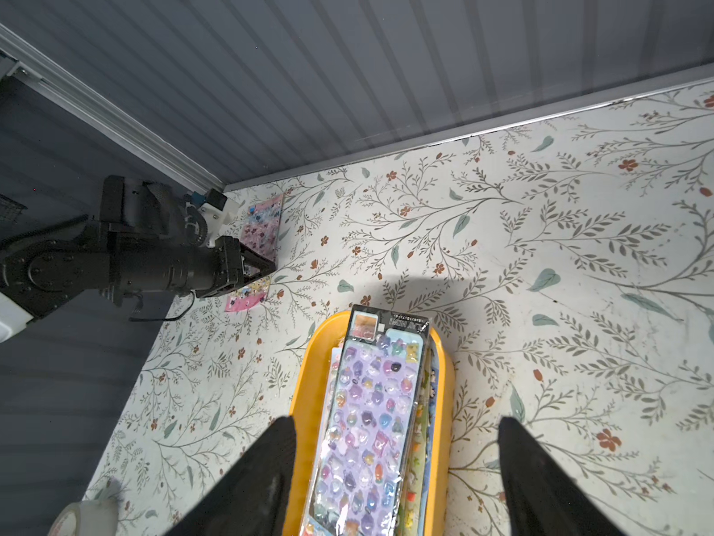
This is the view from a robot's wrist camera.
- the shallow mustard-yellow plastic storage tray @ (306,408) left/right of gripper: Left
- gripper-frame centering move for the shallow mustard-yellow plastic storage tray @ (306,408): Left 10.0 centimetres; down 18.4 centimetres
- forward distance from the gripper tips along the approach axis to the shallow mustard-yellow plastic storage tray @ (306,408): 15.9 centimetres
